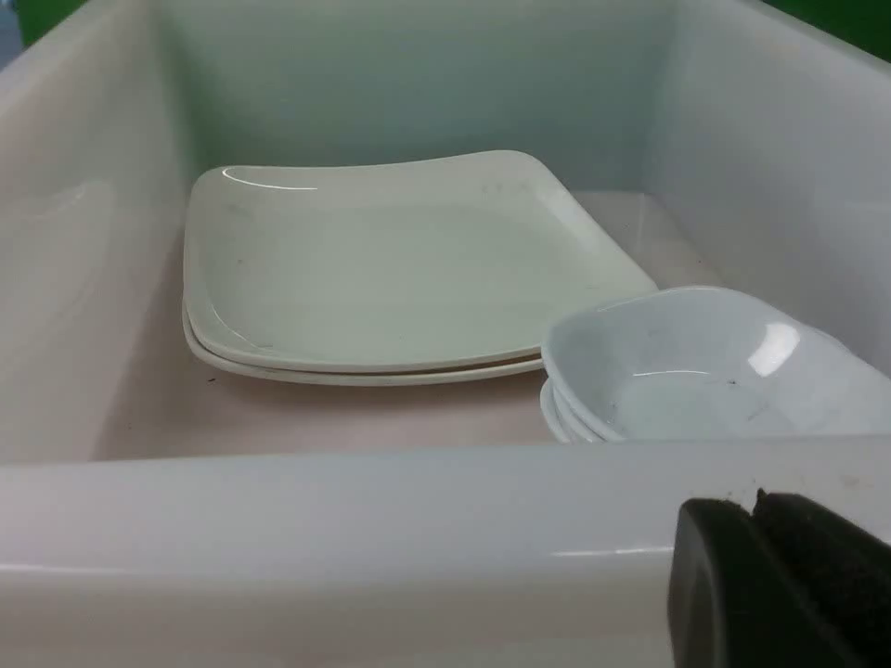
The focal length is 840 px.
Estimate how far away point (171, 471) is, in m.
0.149
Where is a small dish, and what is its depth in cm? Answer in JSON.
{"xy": [682, 363], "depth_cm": 37.0}
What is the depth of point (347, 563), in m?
0.135
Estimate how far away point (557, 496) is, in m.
0.144
